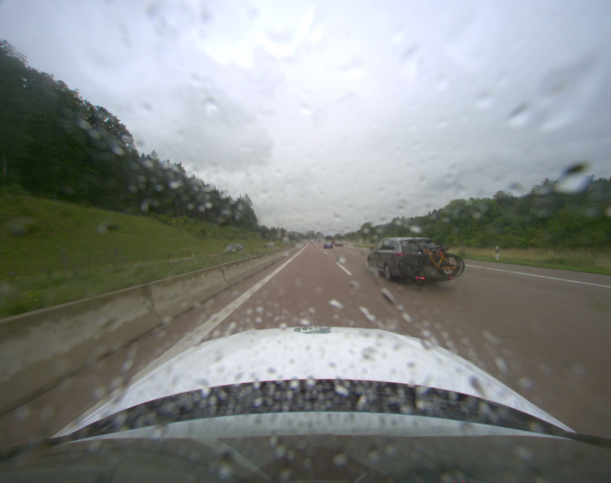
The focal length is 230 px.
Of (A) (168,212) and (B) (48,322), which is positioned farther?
(A) (168,212)

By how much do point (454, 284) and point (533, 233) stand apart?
34.5m

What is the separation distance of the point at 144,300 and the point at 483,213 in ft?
177

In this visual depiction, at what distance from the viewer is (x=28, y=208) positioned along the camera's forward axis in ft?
99.2

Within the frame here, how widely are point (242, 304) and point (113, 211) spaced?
7201 cm

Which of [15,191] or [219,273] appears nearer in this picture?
[219,273]

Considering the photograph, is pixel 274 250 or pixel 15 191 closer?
pixel 274 250

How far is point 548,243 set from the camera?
24.7 m

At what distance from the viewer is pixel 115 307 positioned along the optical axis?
357 cm

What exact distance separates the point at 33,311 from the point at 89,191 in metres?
70.0

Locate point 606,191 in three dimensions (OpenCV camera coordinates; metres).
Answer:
(78.98, -12.78, 60.92)

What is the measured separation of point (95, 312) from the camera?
3236 millimetres

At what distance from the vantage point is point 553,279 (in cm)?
829

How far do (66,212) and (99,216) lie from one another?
5.63 metres

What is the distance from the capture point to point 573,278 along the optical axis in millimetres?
8419

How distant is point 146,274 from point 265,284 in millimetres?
4087

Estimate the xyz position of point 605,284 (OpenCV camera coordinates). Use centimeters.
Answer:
(952, 140, 736)

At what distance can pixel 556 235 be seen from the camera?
24891 mm

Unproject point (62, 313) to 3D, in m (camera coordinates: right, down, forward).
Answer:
(-3.06, 0.89, 2.83)

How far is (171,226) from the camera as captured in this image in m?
64.9

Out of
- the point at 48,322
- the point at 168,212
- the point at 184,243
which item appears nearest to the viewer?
the point at 48,322

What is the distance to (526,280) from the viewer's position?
820cm

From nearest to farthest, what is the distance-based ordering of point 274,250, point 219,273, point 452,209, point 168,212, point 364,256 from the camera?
point 219,273 < point 274,250 < point 364,256 < point 452,209 < point 168,212
